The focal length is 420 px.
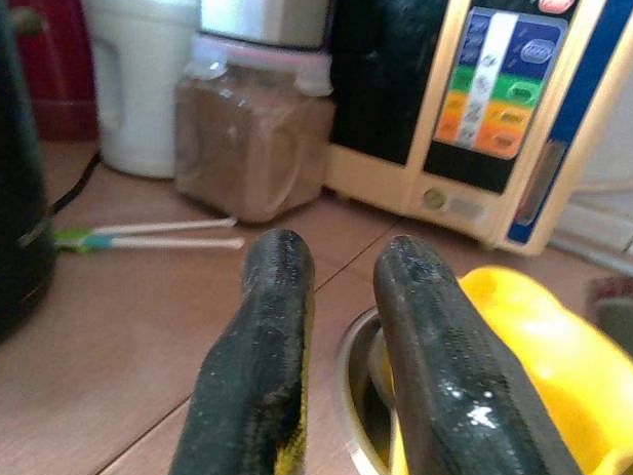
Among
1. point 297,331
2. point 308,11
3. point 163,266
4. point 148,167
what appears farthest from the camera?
point 148,167

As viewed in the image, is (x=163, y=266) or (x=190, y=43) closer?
(x=163, y=266)

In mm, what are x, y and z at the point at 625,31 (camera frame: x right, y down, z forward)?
(209, -140, 274)

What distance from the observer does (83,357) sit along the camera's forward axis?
0.706 feet

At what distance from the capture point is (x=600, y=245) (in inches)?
17.99

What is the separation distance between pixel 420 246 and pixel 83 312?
0.223m

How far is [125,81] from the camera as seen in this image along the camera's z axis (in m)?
0.369

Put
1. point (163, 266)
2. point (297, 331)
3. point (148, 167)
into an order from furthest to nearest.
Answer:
point (148, 167) → point (163, 266) → point (297, 331)

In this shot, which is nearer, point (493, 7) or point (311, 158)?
point (493, 7)

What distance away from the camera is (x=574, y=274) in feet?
1.280

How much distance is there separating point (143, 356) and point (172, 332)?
0.023m

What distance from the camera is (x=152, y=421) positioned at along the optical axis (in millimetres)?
191

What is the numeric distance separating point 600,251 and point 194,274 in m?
0.424

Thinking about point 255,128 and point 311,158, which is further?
point 311,158

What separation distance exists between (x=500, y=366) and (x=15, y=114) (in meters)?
0.229

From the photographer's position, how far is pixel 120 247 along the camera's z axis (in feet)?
0.997

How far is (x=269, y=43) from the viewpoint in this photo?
319 mm

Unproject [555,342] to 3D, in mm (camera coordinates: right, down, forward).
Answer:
(124, 54, 212)

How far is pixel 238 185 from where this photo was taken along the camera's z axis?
338 millimetres

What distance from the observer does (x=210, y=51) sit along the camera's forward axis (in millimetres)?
315

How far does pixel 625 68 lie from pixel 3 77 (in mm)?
374

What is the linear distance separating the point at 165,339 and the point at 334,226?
0.653 ft

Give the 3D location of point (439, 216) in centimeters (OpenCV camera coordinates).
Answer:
(11.2, -1.9, 37.4)
